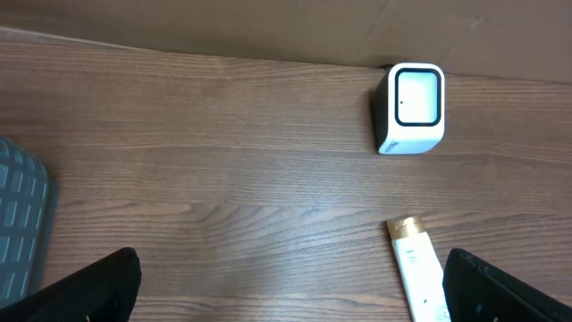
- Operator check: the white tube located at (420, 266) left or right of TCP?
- Right
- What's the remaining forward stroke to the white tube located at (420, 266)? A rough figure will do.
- 22 cm
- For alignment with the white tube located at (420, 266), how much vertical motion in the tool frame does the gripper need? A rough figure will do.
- Down 23 cm
